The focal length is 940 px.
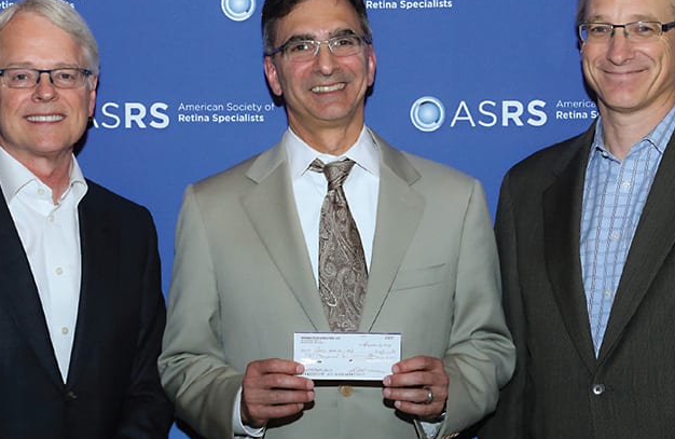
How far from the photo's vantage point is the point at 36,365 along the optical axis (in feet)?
9.69

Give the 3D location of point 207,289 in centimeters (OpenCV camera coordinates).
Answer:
(-42, 23, 307)

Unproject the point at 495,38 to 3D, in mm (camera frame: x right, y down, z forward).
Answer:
(647, -741, 3851)

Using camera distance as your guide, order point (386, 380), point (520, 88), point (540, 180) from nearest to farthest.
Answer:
point (386, 380) → point (540, 180) → point (520, 88)

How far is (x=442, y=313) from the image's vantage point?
3043mm

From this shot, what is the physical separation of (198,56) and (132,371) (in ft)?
4.49

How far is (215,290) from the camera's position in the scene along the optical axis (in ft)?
10.1

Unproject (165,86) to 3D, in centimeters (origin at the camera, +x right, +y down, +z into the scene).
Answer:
(-71, -55, 391)

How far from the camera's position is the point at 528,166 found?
332 cm

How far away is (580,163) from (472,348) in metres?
0.73

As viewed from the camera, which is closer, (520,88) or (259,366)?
(259,366)

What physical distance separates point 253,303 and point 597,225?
1.13 meters

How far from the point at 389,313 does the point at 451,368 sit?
0.26 metres

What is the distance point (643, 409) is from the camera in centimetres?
283

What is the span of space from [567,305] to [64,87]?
1788 mm

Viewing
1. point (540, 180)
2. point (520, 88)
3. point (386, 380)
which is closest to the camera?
point (386, 380)

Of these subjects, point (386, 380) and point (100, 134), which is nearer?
point (386, 380)

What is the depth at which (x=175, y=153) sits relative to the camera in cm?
393

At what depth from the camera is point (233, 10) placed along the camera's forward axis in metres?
3.89

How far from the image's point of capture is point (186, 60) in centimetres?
390

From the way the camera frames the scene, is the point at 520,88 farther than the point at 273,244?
Yes

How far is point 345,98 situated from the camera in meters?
3.11

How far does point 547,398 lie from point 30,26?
209cm
